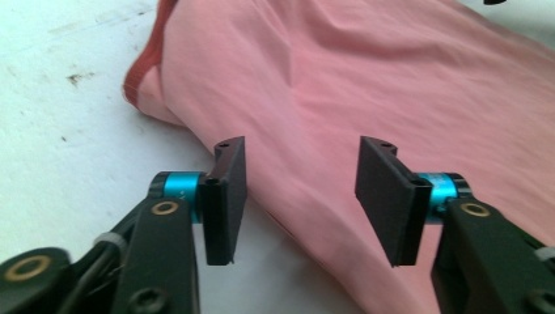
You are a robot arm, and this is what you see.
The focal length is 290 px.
<question>What's the as-the-crow-flies distance from the point at [102, 144] to the darker red collar at [140, 66] (centimeters)?</question>
<answer>Approximately 4.3 centimeters.</answer>
<question>What's the as-the-crow-flies distance from the point at [224, 241] to the cloth at [367, 92] (centimeters)?</question>
<answer>Approximately 14.9 centimeters.</answer>
<question>What's the as-the-crow-flies distance from the point at [187, 226] to the point at [533, 35] (centimeters)?</question>
<answer>Approximately 37.2 centimeters.</answer>
<question>What's the as-the-crow-flies distance from the point at [186, 29] to the point at [393, 131] (centimeters)?</question>
<answer>Approximately 12.9 centimeters.</answer>
